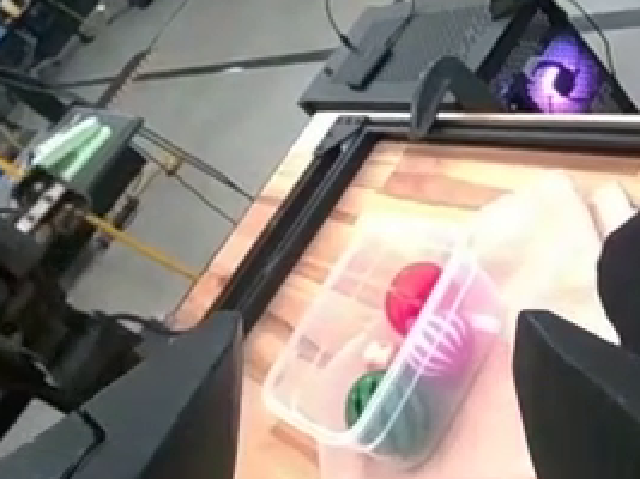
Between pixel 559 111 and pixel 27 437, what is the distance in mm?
932

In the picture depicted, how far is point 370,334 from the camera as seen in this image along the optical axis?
671mm

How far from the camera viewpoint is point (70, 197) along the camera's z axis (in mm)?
618

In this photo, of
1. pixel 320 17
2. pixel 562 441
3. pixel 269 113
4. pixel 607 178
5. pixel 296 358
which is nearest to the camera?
pixel 562 441

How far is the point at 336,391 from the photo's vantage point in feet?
2.133

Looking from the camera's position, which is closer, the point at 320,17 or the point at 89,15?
the point at 320,17

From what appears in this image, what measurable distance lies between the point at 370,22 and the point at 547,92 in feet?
1.628

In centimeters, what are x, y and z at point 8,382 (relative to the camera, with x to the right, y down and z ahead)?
(-43.5, 19.8, 109.1)

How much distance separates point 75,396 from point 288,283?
0.788 feet

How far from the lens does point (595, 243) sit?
21.78 inches

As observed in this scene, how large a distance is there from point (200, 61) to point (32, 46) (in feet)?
3.546

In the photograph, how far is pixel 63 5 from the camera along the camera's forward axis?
4.888 m

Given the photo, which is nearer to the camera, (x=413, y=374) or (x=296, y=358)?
(x=413, y=374)

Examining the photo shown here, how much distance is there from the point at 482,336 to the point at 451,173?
21.3cm

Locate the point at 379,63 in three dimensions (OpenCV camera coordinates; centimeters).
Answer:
(10.8, -31.8, 139.6)

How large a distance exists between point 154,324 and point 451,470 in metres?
0.427

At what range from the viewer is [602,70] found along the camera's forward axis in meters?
1.281

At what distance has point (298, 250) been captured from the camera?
848mm

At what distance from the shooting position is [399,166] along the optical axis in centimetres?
81.4

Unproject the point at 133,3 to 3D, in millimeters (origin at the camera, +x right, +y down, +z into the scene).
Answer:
(-1276, -1614, 5257)

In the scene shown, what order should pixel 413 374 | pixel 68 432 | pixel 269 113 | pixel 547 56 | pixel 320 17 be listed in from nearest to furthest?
pixel 68 432
pixel 413 374
pixel 547 56
pixel 269 113
pixel 320 17

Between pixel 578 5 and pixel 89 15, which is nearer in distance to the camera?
pixel 578 5

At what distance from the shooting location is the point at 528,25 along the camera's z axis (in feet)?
3.949
